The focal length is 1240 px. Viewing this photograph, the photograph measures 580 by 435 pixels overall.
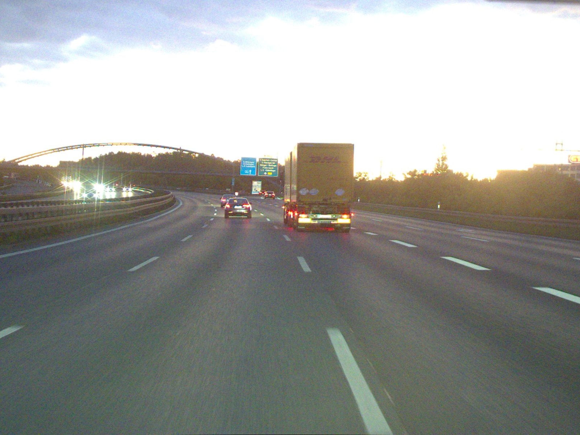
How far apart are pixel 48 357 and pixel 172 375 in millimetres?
1798

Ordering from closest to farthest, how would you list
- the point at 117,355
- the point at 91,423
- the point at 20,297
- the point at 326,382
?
the point at 91,423 < the point at 326,382 < the point at 117,355 < the point at 20,297

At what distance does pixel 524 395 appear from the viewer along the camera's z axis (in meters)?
9.67

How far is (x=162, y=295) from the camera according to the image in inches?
760

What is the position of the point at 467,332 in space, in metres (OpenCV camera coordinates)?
(2.04, 1.31, 14.26)

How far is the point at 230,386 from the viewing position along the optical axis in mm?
10213

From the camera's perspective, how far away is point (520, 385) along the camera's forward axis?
10403 millimetres

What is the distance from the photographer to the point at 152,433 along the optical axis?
8.07 m

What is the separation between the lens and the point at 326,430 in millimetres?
8263

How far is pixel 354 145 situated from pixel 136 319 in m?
39.3

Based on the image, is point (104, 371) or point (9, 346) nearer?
point (104, 371)

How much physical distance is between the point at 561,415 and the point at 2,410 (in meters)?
4.03

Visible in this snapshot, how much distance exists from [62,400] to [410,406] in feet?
8.58

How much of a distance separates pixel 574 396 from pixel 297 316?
702 centimetres

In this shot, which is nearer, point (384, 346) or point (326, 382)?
point (326, 382)

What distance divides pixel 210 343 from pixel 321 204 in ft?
136

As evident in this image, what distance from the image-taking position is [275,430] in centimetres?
826

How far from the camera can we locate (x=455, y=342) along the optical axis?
13.3m

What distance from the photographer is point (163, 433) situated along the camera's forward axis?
816 centimetres

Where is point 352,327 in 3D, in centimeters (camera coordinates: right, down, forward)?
(74, 130, 1478)

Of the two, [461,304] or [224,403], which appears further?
[461,304]

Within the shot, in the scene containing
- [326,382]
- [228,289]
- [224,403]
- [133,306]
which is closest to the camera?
[224,403]

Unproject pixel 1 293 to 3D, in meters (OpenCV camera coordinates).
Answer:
(-4.52, 1.19, 19.45)
